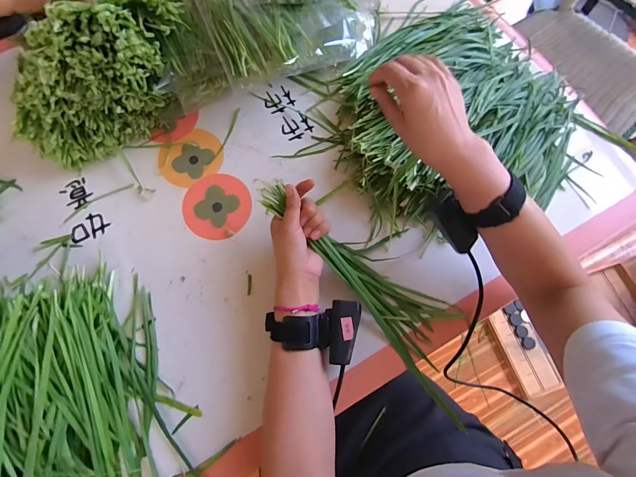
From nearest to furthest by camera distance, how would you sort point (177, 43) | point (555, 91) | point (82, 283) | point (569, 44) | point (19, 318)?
point (19, 318)
point (82, 283)
point (177, 43)
point (555, 91)
point (569, 44)

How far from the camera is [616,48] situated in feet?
3.470

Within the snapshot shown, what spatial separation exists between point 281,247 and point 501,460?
16.67 inches

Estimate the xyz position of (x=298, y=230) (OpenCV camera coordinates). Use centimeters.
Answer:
(-2.3, -0.9, 38.2)

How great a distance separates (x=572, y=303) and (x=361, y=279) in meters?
0.212

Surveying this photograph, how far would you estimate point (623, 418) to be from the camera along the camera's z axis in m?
0.219

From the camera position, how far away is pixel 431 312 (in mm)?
414

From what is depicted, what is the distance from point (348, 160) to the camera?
1.543 ft

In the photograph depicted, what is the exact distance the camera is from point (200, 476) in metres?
0.357

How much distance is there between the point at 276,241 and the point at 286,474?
231mm

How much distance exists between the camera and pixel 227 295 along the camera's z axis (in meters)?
0.423

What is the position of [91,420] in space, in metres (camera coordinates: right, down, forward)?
(-0.243, 0.195, 0.355)

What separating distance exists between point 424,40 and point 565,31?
968 millimetres

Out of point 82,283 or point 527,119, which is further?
point 527,119

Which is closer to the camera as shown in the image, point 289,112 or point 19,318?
point 19,318

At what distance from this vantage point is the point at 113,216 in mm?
463

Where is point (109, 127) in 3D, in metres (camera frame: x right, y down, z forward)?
(-0.289, -0.153, 0.458)

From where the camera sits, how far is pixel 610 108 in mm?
1011

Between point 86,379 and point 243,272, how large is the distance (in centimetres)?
20.3

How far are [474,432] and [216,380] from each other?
0.383 metres

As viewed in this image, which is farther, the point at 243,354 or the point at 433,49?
the point at 433,49

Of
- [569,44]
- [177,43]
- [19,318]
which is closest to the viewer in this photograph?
[19,318]

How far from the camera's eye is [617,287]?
1.205 metres
